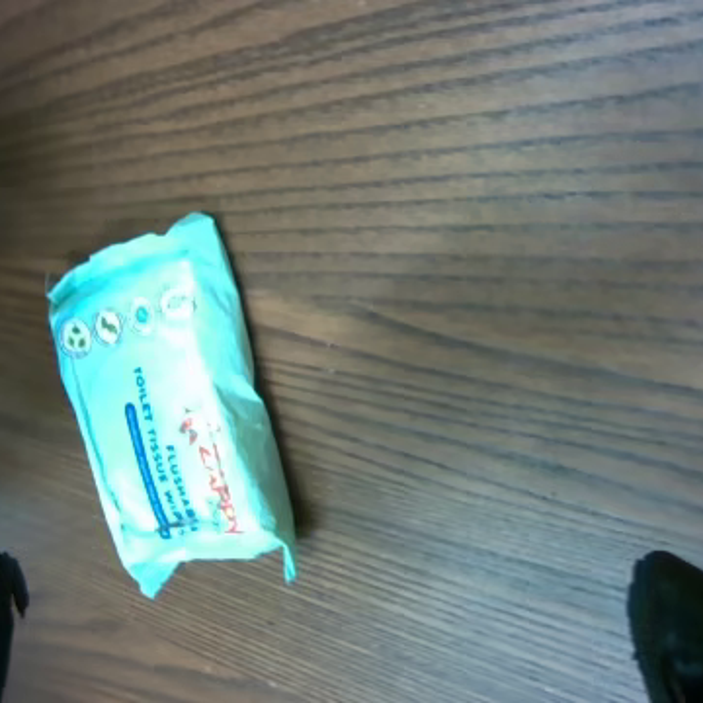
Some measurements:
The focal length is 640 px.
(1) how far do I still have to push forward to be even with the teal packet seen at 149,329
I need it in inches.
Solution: 4.7 in.
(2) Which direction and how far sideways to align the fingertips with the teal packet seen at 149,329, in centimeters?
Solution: Left by 6.2 cm.
